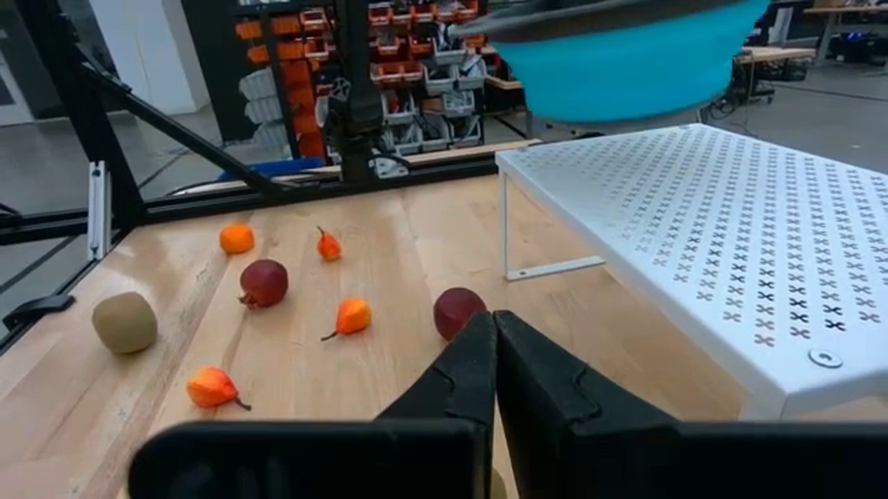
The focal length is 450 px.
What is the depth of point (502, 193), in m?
0.436
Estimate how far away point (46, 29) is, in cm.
57.6
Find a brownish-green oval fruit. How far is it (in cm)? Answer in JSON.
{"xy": [125, 319], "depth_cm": 40.5}
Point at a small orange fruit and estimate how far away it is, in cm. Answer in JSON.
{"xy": [236, 236], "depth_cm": 58.7}
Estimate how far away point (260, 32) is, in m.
2.491
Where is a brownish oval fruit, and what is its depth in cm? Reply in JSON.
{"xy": [458, 304], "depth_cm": 38.3}
